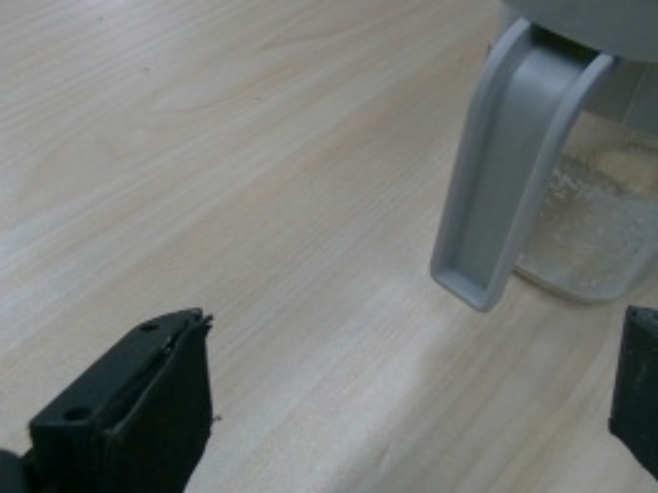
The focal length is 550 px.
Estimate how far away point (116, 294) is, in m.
0.182
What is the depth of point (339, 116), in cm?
24.6
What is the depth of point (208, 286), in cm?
18.6
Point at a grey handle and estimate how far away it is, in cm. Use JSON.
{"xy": [541, 76], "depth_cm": 11.4}
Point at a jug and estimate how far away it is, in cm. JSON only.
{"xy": [634, 83], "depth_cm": 12.3}
